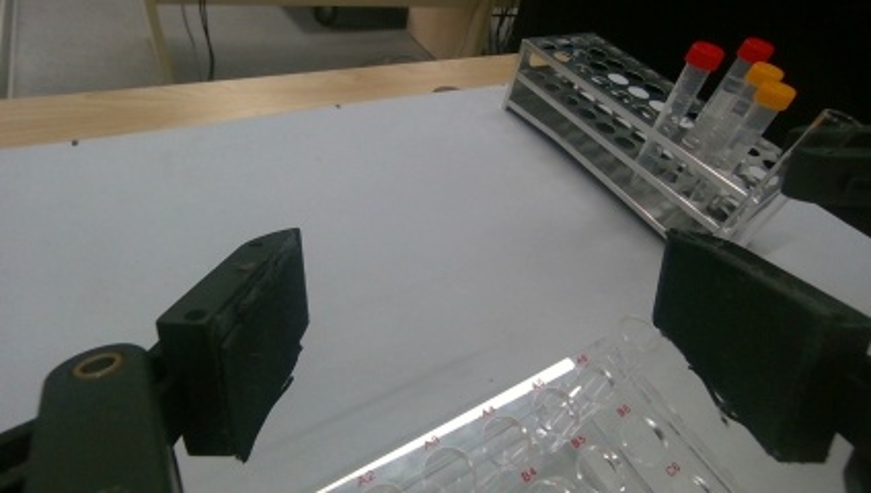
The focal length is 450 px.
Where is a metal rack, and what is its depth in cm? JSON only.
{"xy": [664, 185], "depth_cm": 34.5}
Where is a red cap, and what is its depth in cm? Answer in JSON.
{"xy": [703, 56], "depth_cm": 29.5}
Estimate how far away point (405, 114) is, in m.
0.423
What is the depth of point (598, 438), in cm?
16.2
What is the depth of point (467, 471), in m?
0.145
